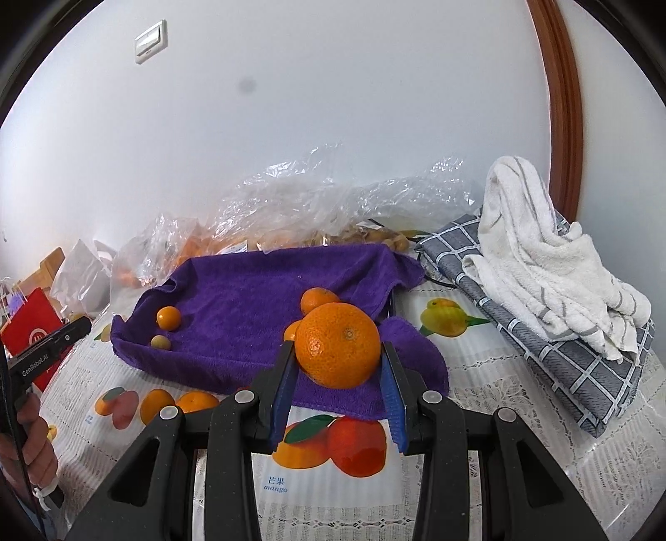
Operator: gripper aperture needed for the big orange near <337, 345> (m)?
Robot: roughly 0.037m
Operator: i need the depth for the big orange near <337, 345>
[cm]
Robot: Its depth is about 10.0cm.
